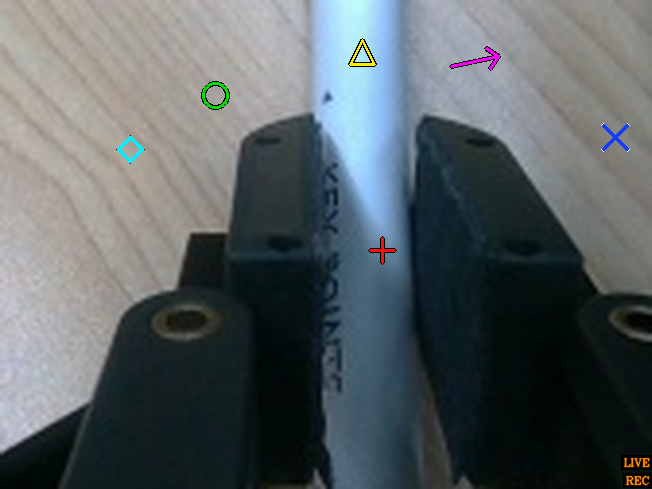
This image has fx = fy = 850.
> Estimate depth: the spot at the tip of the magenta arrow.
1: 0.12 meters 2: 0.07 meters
1
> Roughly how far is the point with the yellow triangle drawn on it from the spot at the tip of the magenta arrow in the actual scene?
0.03 meters
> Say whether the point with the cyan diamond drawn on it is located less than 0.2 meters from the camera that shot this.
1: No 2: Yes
2
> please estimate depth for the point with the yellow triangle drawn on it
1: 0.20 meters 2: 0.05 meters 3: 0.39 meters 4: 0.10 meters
4
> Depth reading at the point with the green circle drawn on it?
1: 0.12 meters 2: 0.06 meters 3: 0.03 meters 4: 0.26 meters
1
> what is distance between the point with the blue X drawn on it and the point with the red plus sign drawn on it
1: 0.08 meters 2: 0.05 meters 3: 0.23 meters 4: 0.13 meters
2
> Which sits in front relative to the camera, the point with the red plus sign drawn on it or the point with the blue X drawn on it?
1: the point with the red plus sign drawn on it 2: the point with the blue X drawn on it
1
